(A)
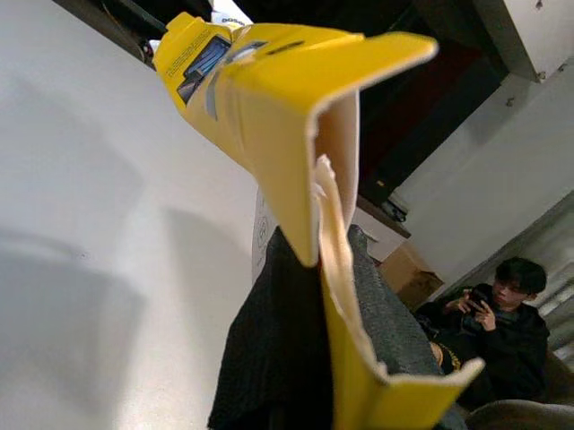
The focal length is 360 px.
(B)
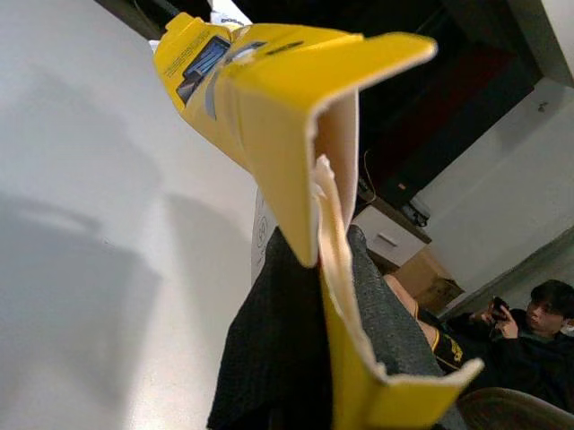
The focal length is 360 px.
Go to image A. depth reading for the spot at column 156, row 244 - 11.4 in.
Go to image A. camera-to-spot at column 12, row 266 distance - 7.7 in.
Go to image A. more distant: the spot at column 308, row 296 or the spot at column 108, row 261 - The spot at column 108, row 261.
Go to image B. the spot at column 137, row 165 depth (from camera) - 12.8 in.
